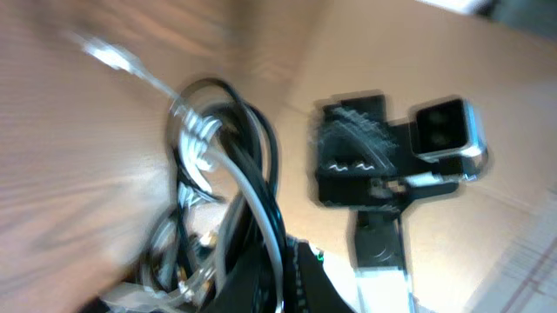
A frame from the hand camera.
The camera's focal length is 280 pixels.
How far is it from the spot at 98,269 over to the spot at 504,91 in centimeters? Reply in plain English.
Straight-line distance, the spot at 98,269 to the spot at 504,91: 98.5 cm.
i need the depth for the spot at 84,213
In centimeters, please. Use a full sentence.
From the viewpoint of this photo, the spot at 84,213 is 32.4 cm away.
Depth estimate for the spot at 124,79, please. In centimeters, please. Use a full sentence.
The spot at 124,79 has a depth from the camera of 29.2 cm.
